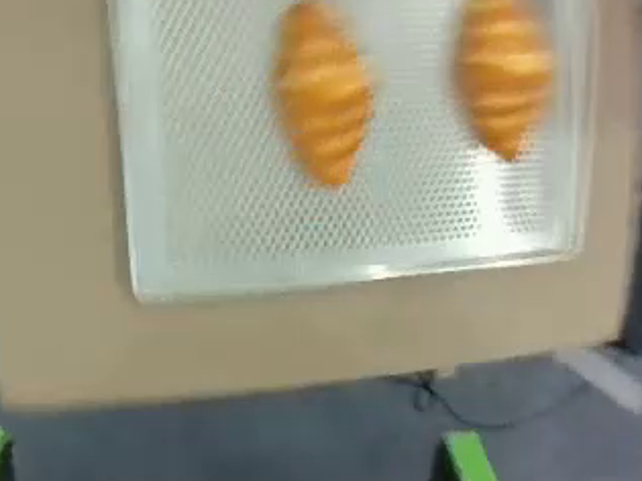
Prompt: Distance of the point at x=133, y=471 from the lens in inches? Roughly is fine.
Response: 63

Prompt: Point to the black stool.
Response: Not found.

Prompt: Please give distance of the point at x=363, y=70 from the point at x=314, y=394. (Unit: inches) Roughly is fine.
Response: 49

Prompt: At which pixel can you see the perforated tray, and how far away, in inches?
Response: x=188, y=135, 21 inches

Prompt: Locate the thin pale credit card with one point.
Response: Not visible.

